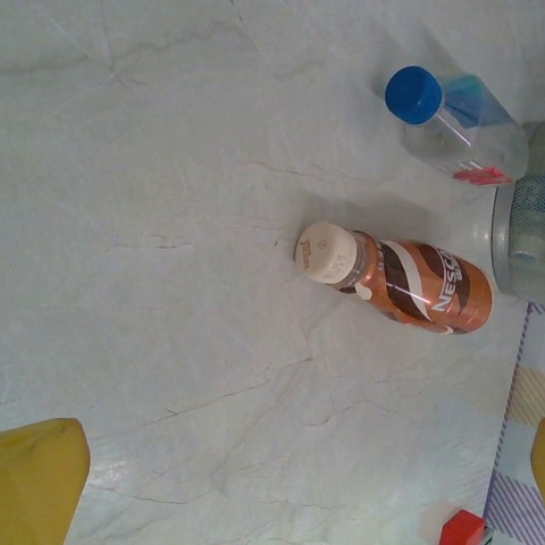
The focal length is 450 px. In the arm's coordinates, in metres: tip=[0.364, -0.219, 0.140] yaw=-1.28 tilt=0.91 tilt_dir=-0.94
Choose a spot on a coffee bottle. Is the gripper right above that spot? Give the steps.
Coffee bottle: pixel (404, 279)
Where the gripper would land: (65, 331)
Gap right in the picture: about 0.172 m
Gap up in the picture: about -0.002 m
Picture right, in the arm's axes = (cos(yaw), sin(yaw)) = (cos(-1.28), sin(-1.28)) = (0.287, -0.958)
Picture up, in the arm's axes = (-sin(yaw), cos(yaw)) = (0.958, 0.287)
Move = gap right * picture right + gap up * picture up = 0.172 * (0.287, -0.958) + (-0.002) * (0.958, 0.287) = (0.047, -0.165) m
Goal = tip + move = (0.364, -0.219) + (0.047, -0.165) = (0.411, -0.384) m
Distance to move = sqrt(0.047^2 + (-0.165)^2) = 0.172 m
Lined up (within 0.02 m)? 0.172 >= 0.02, so no
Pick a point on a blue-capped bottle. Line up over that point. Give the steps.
Blue-capped bottle: pixel (454, 120)
Where the gripper would land: (65, 331)
Gap right in the picture: about 0.223 m
Gap up in the picture: about 0.093 m
Picture right, in the arm's axes = (cos(yaw), sin(yaw)) = (cos(-1.28), sin(-1.28)) = (0.287, -0.958)
Picture up, in the arm's axes = (-sin(yaw), cos(yaw)) = (0.958, 0.287)
Move = gap right * picture right + gap up * picture up = 0.223 * (0.287, -0.958) + 0.093 * (0.958, 0.287) = (0.153, -0.187) m
Goal = tip + move = (0.364, -0.219) + (0.153, -0.187) = (0.517, -0.406) m
Distance to move = sqrt(0.153^2 + (-0.187)^2) = 0.242 m
Lined up to begin with (within 0.02 m)? 0.242 >= 0.02, so no
